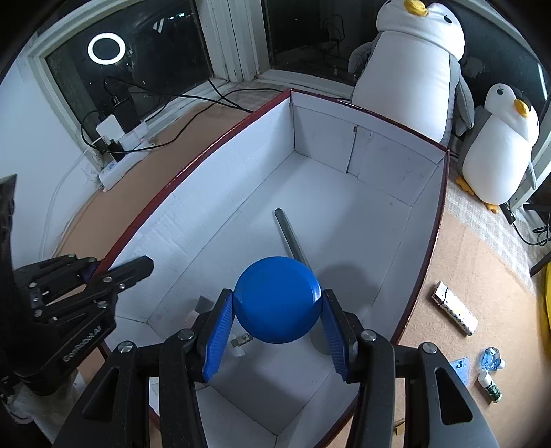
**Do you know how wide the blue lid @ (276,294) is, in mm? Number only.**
48

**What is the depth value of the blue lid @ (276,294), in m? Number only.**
0.111

